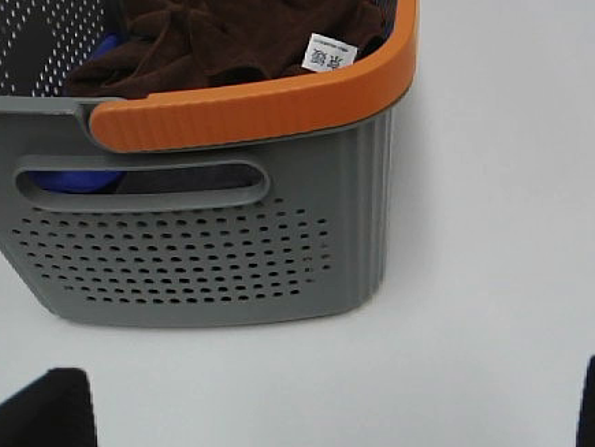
### The brown towel located at (233, 2) farther than the white table located at (540, 207) by?
4.1 inches

### Is the spot at pixel (349, 365) less than 40 inches out from the lens? Return a boolean.
true

### Is the gap between the camera and the spot at pixel (431, 108) smaller than 50 inches? Return a boolean.
true

### How far is the brown towel located at (233, 2) away from the grey basket located at (200, 256)?
11.7 inches

